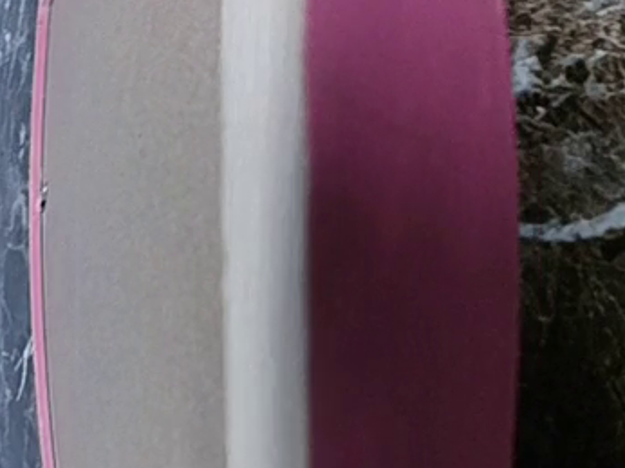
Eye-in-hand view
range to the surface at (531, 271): 5.4 in
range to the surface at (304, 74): 2.2 in
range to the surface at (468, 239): 2.4 in
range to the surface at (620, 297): 4.8 in
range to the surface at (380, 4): 2.3 in
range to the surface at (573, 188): 5.1 in
